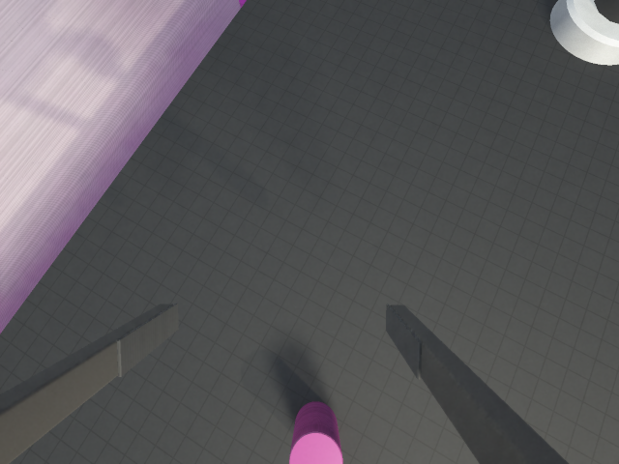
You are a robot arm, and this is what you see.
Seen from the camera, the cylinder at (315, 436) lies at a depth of 14.7 centimeters.
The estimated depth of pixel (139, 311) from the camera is 20.4 centimeters.
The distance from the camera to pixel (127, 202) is 22.4 centimeters.
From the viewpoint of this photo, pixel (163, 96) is 54.2 centimeters away.
